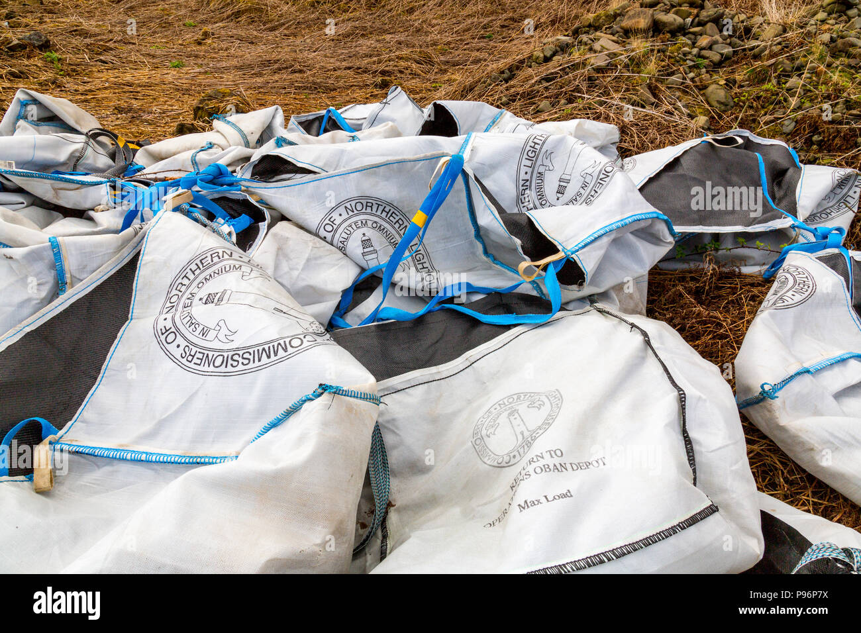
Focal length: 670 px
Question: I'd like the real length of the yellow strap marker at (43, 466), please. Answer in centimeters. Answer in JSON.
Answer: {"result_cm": 7.7}

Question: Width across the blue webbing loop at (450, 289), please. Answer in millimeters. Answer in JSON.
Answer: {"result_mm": 374}

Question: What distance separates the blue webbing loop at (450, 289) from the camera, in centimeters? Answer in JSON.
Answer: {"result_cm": 134.0}

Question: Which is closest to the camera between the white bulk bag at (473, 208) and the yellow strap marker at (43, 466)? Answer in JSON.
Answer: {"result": "yellow strap marker"}

